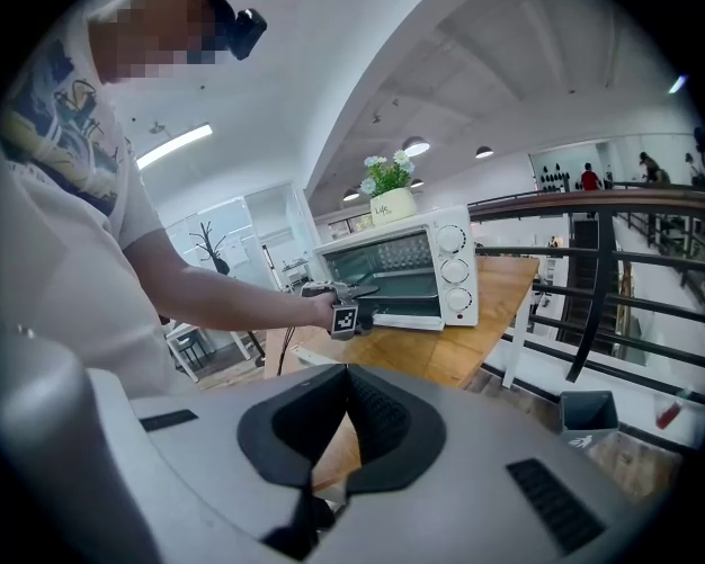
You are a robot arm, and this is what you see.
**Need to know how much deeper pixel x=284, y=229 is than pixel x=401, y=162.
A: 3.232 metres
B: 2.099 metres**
A

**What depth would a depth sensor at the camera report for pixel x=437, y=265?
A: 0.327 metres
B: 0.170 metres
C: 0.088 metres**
A

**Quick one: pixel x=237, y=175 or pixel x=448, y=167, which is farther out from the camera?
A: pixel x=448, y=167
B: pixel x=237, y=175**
A

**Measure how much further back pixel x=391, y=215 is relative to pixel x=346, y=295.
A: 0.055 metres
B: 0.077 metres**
A

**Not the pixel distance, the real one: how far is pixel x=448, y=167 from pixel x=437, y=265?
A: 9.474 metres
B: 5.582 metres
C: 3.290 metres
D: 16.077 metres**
B

